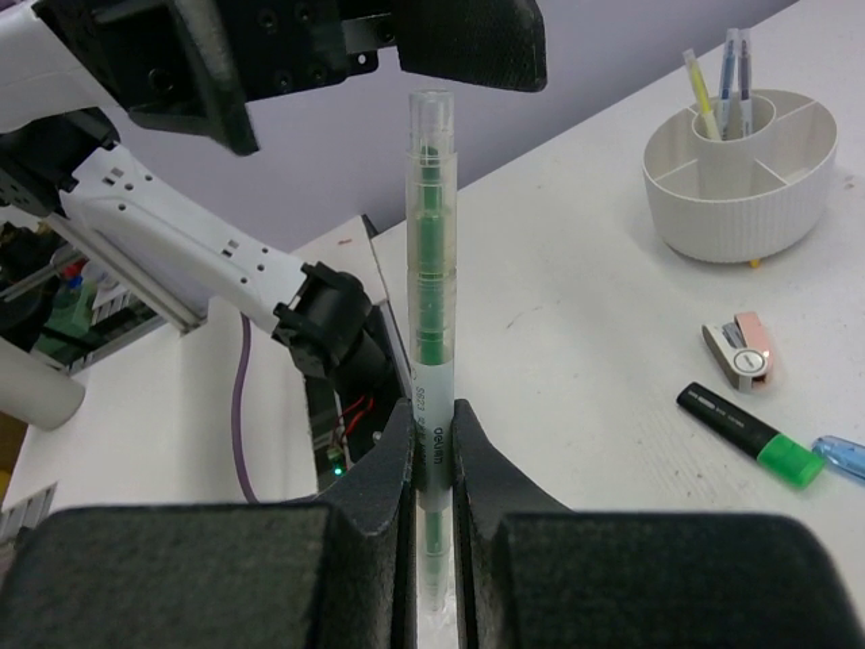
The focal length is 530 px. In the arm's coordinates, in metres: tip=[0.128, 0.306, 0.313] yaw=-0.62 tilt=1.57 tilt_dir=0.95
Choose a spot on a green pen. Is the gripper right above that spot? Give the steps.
Green pen: pixel (433, 271)
Going straight down, the gripper lands at: (614, 618)
Error right in the image ~ 0.021 m, after correcting for the viewing angle (in raw pixels, the point is left of the landing spot)
Error up in the image ~ -0.009 m, after correcting for the viewing angle (in raw pixels, the point is above the landing spot)
Image right, in the arm's axes = (cos(yaw), sin(yaw)) = (cos(-0.62), sin(-0.62)) = (0.814, -0.581)
Image up, in the arm's axes = (-sin(yaw), cos(yaw)) = (0.581, 0.814)
Move = error right * image right + error up * image up = 0.021 * (0.814, -0.581) + (-0.009) * (0.581, 0.814) = (0.012, -0.020) m
Target = tip + move = (0.128, 0.306) + (0.012, -0.020) = (0.140, 0.286) m
Distance to move = sqrt(0.012**2 + (-0.020)**2) = 0.023 m
Lined up (within 0.02 m)? 0.023 >= 0.02, so no
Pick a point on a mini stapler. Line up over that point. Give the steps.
Mini stapler: pixel (741, 352)
Going straight down, the gripper lands at: (614, 618)
Error right in the image ~ 0.136 m
Error up in the image ~ 0.171 m
Image right, in the arm's axes = (cos(yaw), sin(yaw)) = (cos(-0.62), sin(-0.62)) = (0.814, -0.581)
Image up, in the arm's axes = (-sin(yaw), cos(yaw)) = (0.581, 0.814)
Move = error right * image right + error up * image up = 0.136 * (0.814, -0.581) + 0.171 * (0.581, 0.814) = (0.210, 0.060) m
Target = tip + move = (0.128, 0.306) + (0.210, 0.060) = (0.338, 0.366) m
Distance to move = sqrt(0.210**2 + 0.060**2) = 0.218 m
Lined up before the move (within 0.02 m)? 0.218 >= 0.02, so no
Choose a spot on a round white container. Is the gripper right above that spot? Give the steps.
Round white container: pixel (730, 223)
Going straight down, the gripper lands at: (614, 618)
Error right in the image ~ 0.159 m
Error up in the image ~ 0.266 m
Image right, in the arm's axes = (cos(yaw), sin(yaw)) = (cos(-0.62), sin(-0.62)) = (0.814, -0.581)
Image up, in the arm's axes = (-sin(yaw), cos(yaw)) = (0.581, 0.814)
Move = error right * image right + error up * image up = 0.159 * (0.814, -0.581) + 0.266 * (0.581, 0.814) = (0.284, 0.124) m
Target = tip + move = (0.128, 0.306) + (0.284, 0.124) = (0.412, 0.430) m
Distance to move = sqrt(0.284**2 + 0.124**2) = 0.310 m
Lined up (within 0.02 m)? 0.310 >= 0.02, so no
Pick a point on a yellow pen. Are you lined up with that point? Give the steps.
Yellow pen: pixel (699, 88)
Going straight down, the gripper lands at: (614, 618)
Error right in the image ~ 0.166 m
Error up in the image ~ 0.359 m
Image right, in the arm's axes = (cos(yaw), sin(yaw)) = (cos(-0.62), sin(-0.62)) = (0.814, -0.581)
Image up, in the arm's axes = (-sin(yaw), cos(yaw)) = (0.581, 0.814)
Move = error right * image right + error up * image up = 0.166 * (0.814, -0.581) + 0.359 * (0.581, 0.814) = (0.344, 0.196) m
Target = tip + move = (0.128, 0.306) + (0.344, 0.196) = (0.472, 0.502) m
Distance to move = sqrt(0.344**2 + 0.196**2) = 0.396 m
Lined up (within 0.02 m)? 0.396 >= 0.02, so no
